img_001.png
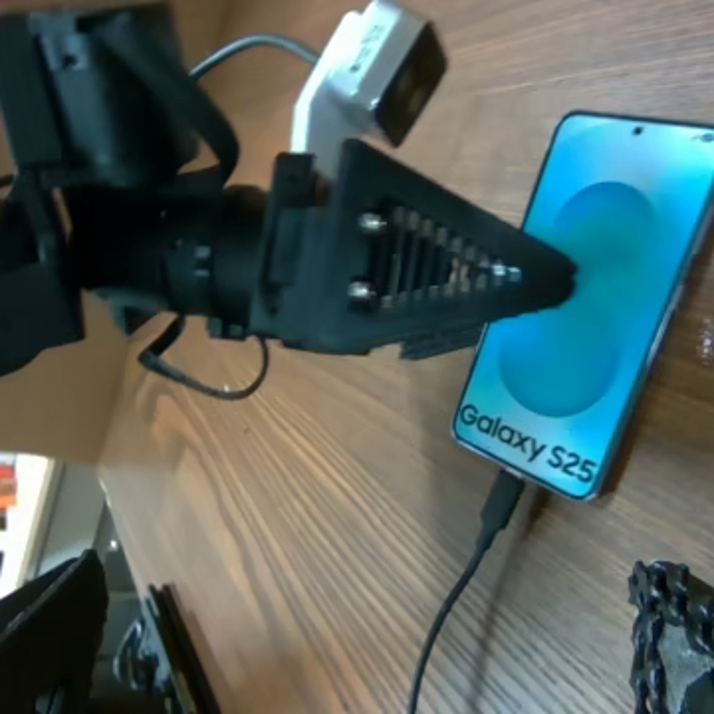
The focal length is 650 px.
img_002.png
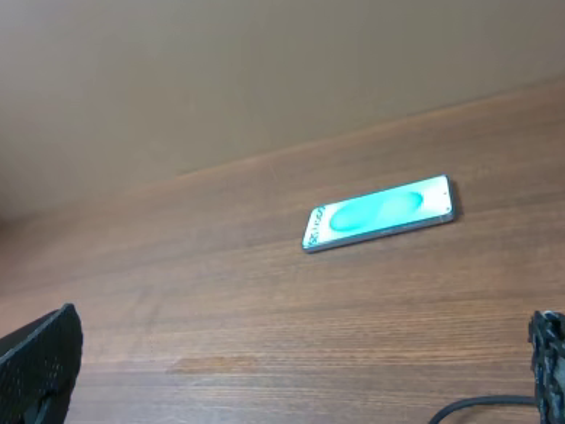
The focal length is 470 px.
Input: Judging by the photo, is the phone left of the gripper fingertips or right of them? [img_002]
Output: right
